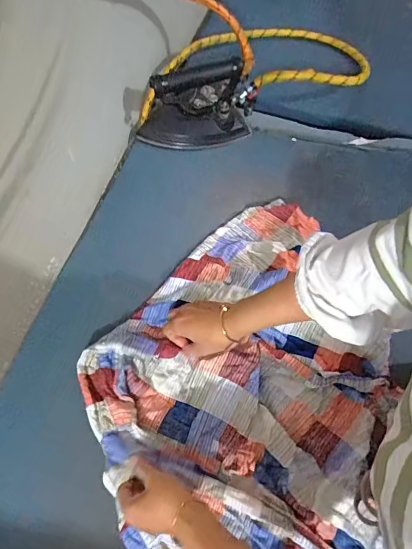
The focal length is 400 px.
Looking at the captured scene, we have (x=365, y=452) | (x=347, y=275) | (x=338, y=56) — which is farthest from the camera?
(x=338, y=56)

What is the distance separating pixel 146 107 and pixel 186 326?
0.45 meters

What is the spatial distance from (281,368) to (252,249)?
0.636 feet

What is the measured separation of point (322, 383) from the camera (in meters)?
0.55

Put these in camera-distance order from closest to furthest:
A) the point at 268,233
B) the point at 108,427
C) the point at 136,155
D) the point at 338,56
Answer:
the point at 108,427
the point at 268,233
the point at 136,155
the point at 338,56

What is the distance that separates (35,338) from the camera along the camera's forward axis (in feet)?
1.97

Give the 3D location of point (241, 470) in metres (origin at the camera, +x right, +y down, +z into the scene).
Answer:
(0.047, 0.260, 0.513)

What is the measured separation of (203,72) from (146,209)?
0.24 m

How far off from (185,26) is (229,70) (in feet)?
0.45

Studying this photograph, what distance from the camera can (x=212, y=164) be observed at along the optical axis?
28.45 inches

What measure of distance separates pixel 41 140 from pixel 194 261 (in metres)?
0.27

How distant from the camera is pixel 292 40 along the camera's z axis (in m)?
0.91

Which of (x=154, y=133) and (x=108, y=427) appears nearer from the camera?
(x=108, y=427)

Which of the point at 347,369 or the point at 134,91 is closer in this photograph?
the point at 347,369

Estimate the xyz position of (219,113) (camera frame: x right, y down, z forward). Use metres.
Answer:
(0.023, -0.284, 0.715)

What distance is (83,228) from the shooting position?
64.8cm

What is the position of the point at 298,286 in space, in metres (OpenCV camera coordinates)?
(0.094, 0.013, 0.404)

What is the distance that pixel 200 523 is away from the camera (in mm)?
384

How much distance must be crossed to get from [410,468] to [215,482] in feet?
0.89

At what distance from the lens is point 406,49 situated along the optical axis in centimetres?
97.9

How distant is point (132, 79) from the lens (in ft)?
2.30

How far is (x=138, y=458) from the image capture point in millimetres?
490

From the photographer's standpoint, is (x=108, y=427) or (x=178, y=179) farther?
(x=178, y=179)
